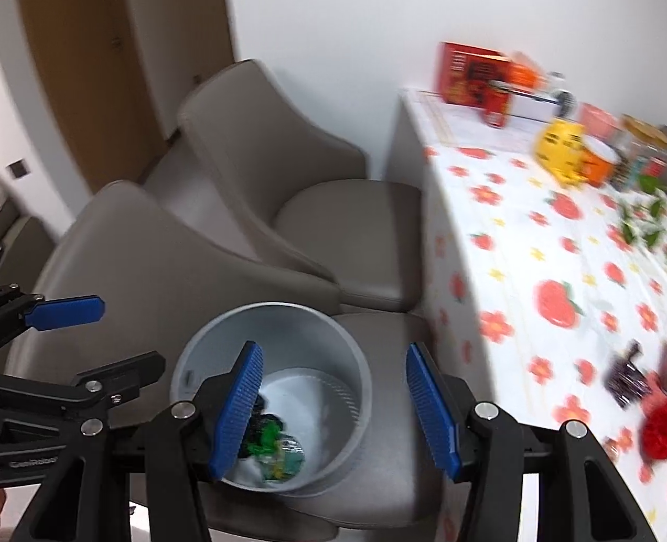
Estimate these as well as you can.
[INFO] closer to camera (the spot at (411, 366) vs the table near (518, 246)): the spot at (411, 366)
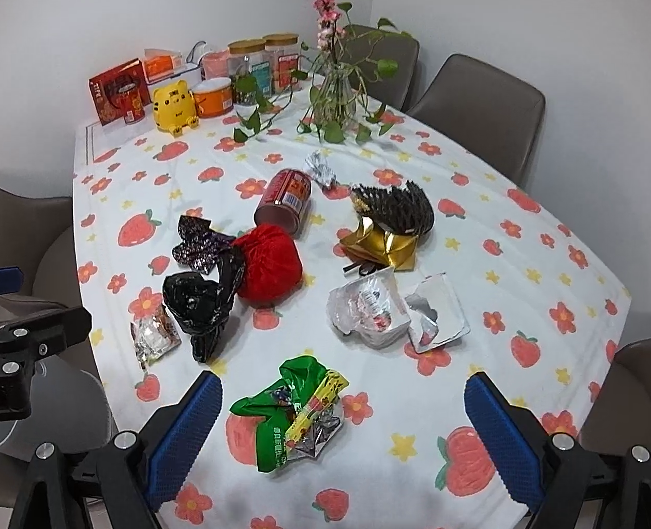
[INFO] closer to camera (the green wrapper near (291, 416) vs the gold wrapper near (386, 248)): the green wrapper
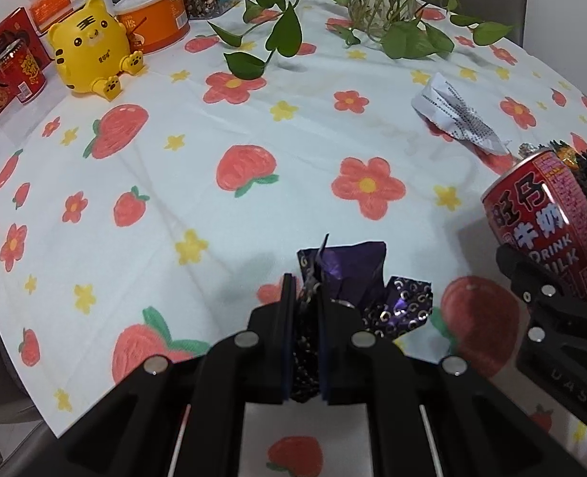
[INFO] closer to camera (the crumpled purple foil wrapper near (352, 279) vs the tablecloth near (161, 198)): the crumpled purple foil wrapper
